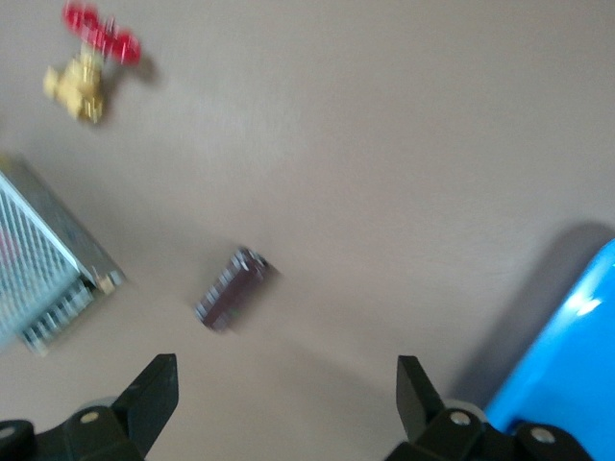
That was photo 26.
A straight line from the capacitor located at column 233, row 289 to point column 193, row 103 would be fifteen centimetres long.
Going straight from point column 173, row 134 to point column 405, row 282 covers twenty-two centimetres.
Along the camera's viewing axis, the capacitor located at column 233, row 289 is twenty-seven centimetres out.
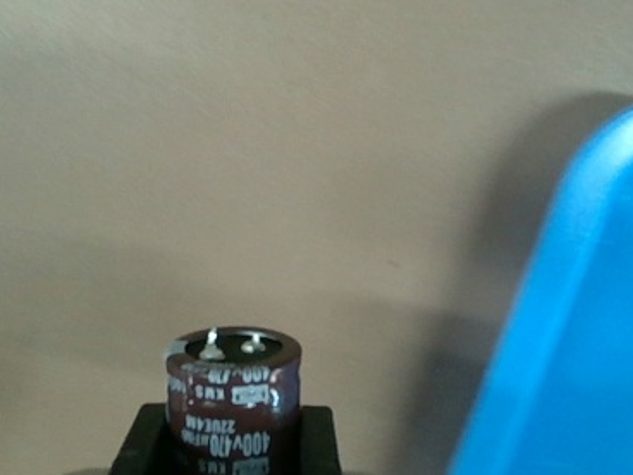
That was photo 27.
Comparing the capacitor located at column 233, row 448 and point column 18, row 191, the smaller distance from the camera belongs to the capacitor located at column 233, row 448.
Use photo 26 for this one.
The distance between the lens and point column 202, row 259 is thirty centimetres.
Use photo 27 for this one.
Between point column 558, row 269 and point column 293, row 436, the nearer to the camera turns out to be point column 293, row 436.
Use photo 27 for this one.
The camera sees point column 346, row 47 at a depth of twenty-two centimetres.
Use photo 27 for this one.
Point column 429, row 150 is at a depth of twenty-three centimetres.
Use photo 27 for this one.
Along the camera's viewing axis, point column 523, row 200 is twenty-three centimetres out.
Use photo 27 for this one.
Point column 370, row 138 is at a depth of twenty-three centimetres.
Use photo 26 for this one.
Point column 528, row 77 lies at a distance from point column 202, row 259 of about twenty-nine centimetres.
